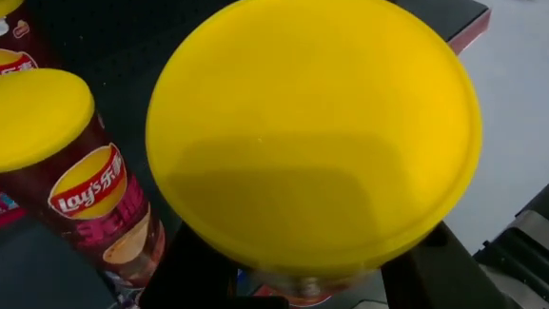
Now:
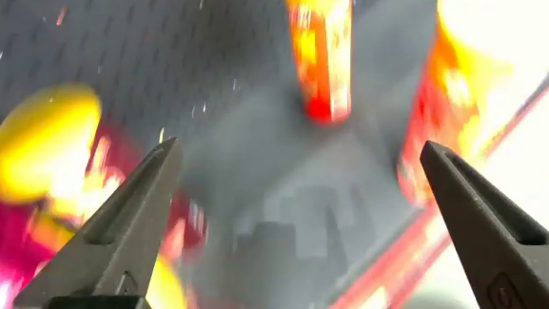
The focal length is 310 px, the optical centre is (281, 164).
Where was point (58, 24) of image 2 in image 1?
out of view
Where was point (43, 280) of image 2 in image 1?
on the gripper
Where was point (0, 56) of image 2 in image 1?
out of view
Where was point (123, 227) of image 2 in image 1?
on the gripper
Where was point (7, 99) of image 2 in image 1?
out of view
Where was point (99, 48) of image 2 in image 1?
out of view
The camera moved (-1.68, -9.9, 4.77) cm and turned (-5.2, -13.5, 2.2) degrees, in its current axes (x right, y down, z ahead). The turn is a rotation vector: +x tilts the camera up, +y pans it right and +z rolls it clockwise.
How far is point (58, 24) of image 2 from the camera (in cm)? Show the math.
In image 1: out of view, so can't triangulate
Depth ≈ 27.4 cm
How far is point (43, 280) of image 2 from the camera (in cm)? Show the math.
In image 1: it moves with the camera, so can't triangulate
Depth ≈ 6.8 cm
